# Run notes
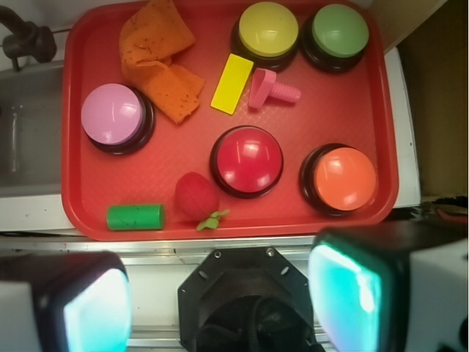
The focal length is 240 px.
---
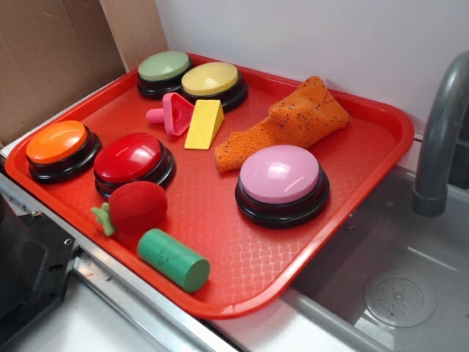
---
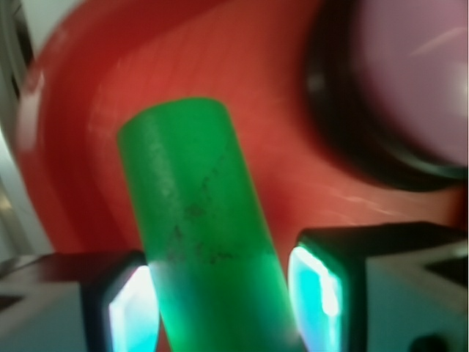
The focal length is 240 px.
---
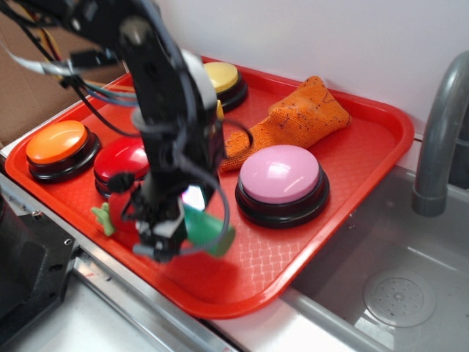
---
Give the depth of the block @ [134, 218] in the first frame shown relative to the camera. 27.0 centimetres from the camera.
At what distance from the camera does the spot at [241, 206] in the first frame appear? 29.6 centimetres or so.
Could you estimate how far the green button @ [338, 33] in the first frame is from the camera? 28.1 centimetres or so.
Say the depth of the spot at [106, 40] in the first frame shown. The camera is 30.6 centimetres from the spot at [106, 40] in the first frame shown.
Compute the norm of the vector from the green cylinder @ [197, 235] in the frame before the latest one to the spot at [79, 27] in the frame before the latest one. I'd say 7.7 centimetres.
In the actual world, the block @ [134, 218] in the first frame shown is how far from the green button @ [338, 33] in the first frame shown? It comes to 32.7 centimetres.
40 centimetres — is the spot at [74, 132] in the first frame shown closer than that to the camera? Yes
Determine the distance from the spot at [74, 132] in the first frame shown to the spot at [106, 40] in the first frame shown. Around 13.1 centimetres.
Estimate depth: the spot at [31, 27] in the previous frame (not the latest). Estimated at 9.1 centimetres.
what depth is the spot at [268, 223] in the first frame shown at The camera is 29.0 centimetres from the spot at [268, 223] in the first frame shown.
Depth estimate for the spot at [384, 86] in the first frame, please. It's 29.9 centimetres away.
